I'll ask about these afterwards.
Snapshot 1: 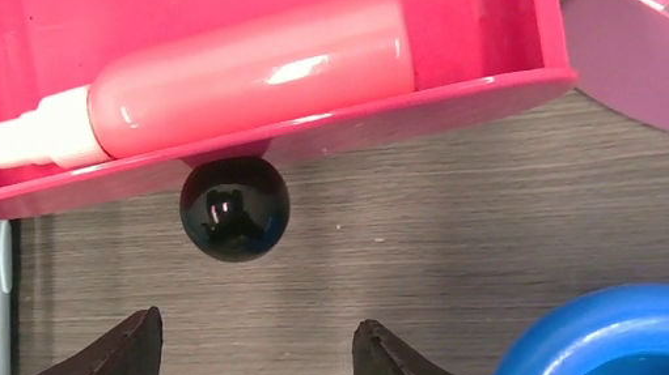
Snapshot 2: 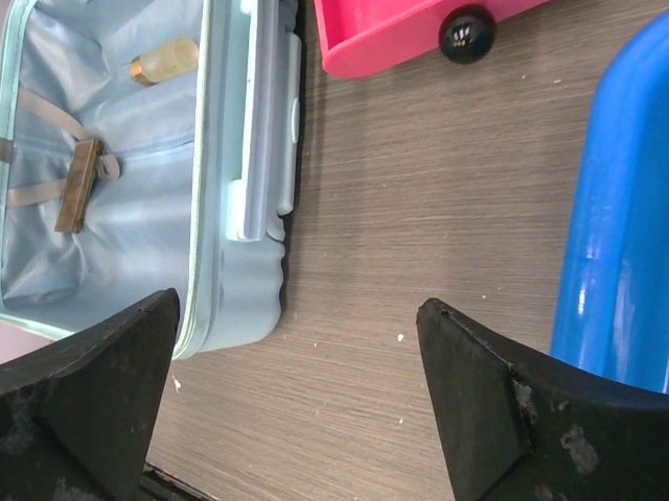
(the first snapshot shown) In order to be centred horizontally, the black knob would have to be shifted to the right.
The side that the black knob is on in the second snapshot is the right.
